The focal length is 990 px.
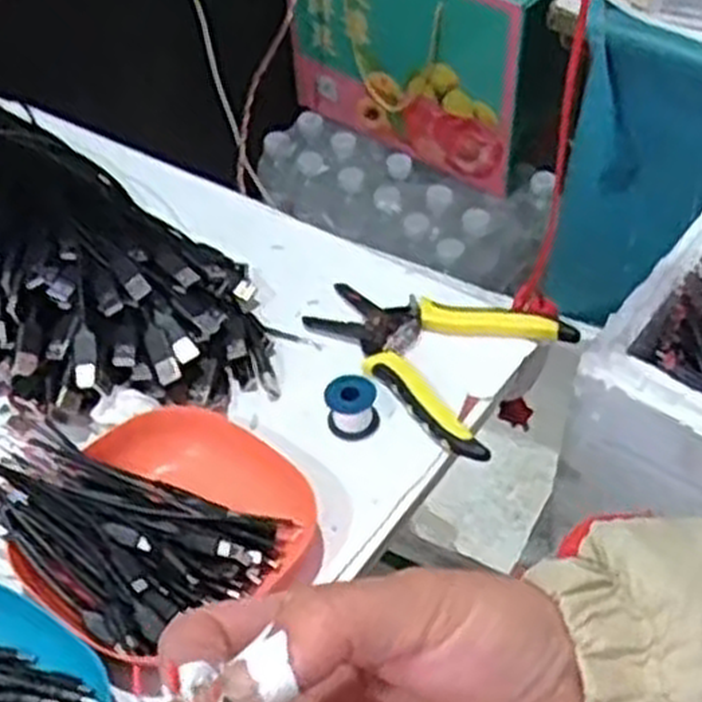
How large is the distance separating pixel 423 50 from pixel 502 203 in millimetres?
196

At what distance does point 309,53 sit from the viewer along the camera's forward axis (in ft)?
4.024

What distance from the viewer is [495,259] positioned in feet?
3.921

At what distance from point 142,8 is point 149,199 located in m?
0.370

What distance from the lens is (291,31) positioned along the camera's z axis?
4.004 feet

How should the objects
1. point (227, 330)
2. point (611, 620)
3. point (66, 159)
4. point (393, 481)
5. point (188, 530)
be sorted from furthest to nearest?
1. point (66, 159)
2. point (227, 330)
3. point (393, 481)
4. point (188, 530)
5. point (611, 620)

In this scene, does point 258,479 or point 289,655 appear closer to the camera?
point 289,655

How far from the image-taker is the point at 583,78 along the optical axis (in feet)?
2.890

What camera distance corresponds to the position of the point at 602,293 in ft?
3.319

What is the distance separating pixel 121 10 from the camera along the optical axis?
1.013 meters

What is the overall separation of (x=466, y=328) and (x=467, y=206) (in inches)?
22.46

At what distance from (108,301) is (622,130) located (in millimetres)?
525

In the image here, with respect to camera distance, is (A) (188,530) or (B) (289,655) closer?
(B) (289,655)

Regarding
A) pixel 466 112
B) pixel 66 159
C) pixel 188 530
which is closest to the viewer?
pixel 188 530

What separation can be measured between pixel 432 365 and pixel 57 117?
0.407 meters

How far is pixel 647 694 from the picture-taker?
0.847 feet

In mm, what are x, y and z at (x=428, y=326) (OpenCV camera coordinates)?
(50, -15, 630)

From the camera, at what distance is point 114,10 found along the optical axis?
3.316ft

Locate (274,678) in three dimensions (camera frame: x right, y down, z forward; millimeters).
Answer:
(-18, 76, 226)

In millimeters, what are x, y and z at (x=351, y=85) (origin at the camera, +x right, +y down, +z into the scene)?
(2, -315, 1218)

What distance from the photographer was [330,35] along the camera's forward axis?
118.8 centimetres

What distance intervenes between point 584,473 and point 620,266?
34.6 centimetres

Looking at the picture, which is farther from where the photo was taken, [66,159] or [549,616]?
[66,159]
